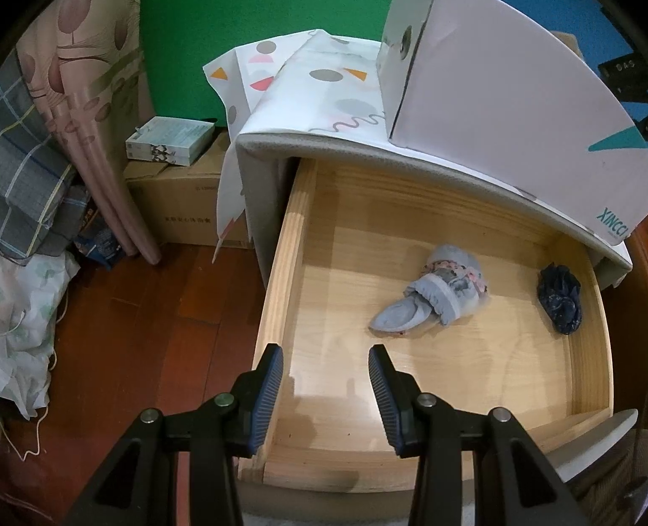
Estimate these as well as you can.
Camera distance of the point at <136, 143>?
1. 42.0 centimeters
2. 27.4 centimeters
1.
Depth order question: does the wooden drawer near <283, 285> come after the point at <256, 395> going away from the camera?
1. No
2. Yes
2.
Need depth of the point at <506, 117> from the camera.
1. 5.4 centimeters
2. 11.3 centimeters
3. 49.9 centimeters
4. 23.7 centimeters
2.
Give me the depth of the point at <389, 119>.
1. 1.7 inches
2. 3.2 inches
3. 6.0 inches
3.
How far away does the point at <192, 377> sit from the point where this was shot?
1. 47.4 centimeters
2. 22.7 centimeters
1.
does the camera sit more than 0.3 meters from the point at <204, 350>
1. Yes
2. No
1.
